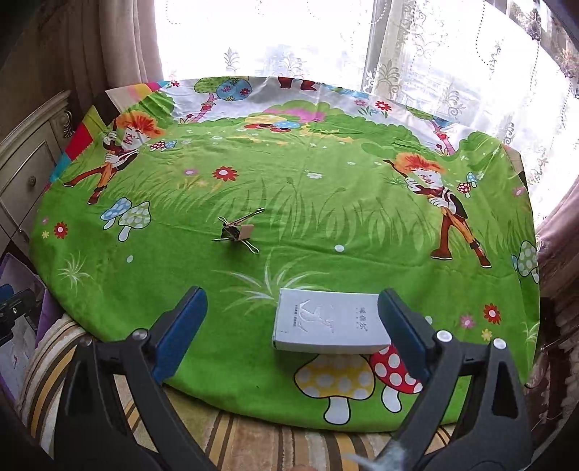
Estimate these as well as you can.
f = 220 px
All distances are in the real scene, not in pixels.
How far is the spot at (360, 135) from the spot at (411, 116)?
19.9 centimetres

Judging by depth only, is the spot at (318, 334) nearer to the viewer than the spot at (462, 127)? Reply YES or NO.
YES

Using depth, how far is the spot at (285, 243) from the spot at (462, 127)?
50.6 centimetres

